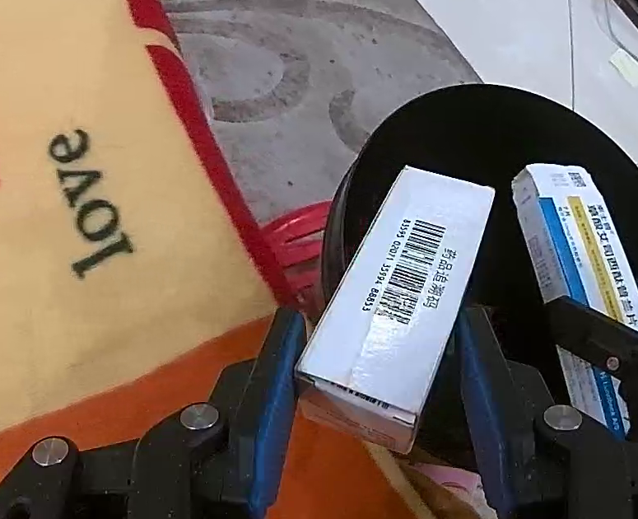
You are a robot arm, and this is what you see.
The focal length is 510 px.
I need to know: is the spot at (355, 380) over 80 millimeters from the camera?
Yep

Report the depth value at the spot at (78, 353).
155 millimeters

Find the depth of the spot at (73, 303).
160 millimeters

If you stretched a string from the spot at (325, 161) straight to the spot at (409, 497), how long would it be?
653 millimeters

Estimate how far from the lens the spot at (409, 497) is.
164 millimeters

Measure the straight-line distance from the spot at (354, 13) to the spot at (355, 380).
939 millimeters

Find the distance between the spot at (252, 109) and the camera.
779 millimeters

